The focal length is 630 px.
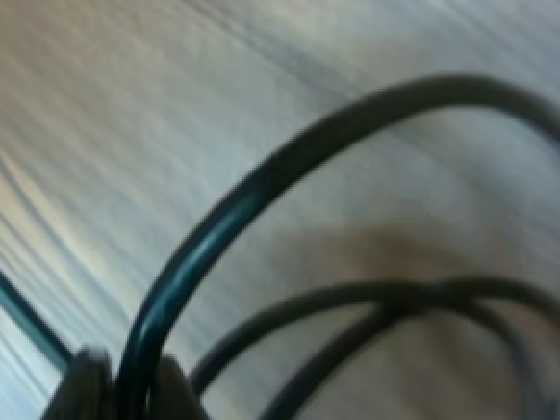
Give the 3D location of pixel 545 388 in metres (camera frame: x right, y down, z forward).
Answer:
(0.070, 0.048, 0.194)

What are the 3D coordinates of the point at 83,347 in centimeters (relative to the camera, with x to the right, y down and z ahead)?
(-6.6, 4.7, 20.8)

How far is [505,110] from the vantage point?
18.7 cm

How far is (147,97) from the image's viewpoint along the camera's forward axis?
0.643ft

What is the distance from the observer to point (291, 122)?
19.3 cm

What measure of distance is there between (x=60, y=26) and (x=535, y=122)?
14.6cm

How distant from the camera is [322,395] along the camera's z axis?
201 millimetres

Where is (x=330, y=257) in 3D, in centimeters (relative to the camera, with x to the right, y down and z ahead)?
(1.4, 1.4, 19.6)

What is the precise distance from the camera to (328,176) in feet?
0.634

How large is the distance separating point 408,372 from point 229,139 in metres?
0.086

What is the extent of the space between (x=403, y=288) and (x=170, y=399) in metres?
0.127

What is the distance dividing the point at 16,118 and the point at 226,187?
7.7cm

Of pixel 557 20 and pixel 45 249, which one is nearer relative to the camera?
pixel 557 20

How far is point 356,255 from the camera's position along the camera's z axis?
195 mm

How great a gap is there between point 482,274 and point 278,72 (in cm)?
8.1

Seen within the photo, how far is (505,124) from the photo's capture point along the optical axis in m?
0.187

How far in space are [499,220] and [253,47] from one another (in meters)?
0.085

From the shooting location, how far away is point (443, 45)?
18.6 centimetres

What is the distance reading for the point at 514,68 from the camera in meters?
0.185
